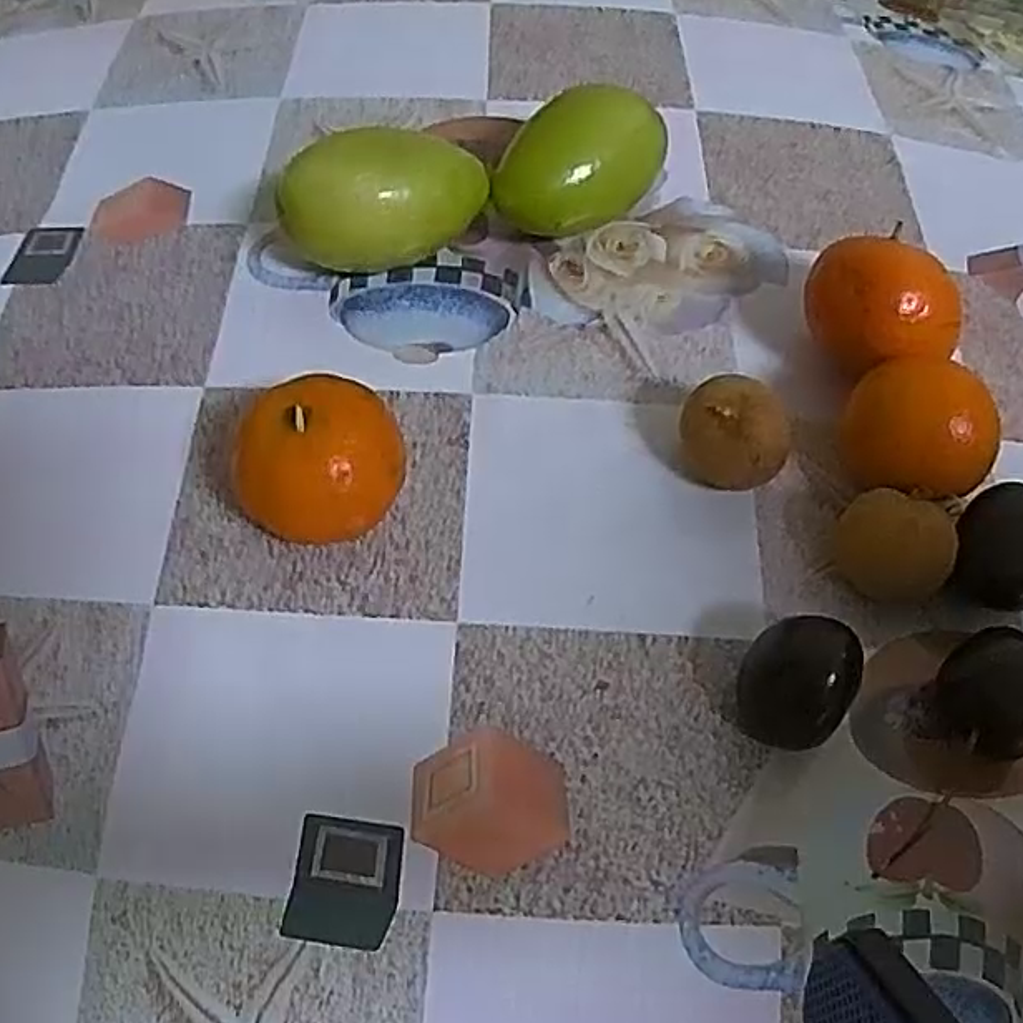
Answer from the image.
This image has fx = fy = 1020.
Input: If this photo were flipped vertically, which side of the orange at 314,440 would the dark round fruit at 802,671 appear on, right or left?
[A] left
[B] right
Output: B
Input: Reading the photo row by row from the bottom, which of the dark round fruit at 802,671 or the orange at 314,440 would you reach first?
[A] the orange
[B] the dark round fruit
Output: B
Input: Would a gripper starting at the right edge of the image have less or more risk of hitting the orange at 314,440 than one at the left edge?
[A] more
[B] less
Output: B
